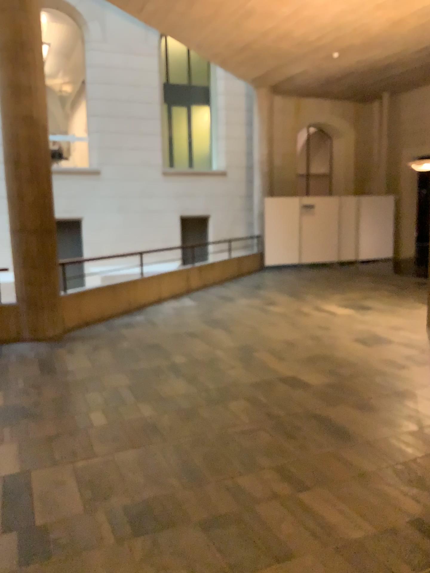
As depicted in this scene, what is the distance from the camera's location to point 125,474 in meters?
2.91

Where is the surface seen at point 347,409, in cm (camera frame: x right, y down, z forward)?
(102, 97, 376)

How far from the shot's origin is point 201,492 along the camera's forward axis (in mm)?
2703

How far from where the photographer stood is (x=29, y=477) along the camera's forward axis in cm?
291

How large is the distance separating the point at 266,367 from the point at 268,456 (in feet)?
5.64

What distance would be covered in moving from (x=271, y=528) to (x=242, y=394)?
5.80ft

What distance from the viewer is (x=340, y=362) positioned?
4824 millimetres

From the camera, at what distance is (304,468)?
115 inches

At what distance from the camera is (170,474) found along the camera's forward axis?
2898mm

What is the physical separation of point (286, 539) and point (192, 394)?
1953mm

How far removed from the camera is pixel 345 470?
288 centimetres

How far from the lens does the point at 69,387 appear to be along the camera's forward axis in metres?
4.36

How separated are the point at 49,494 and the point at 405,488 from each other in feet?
6.51

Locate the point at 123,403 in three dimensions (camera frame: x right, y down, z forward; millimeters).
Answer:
(-765, 974, 3996)

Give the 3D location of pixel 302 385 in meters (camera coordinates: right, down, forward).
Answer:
(0.77, 0.89, 4.29)

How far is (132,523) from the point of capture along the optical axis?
96.2 inches
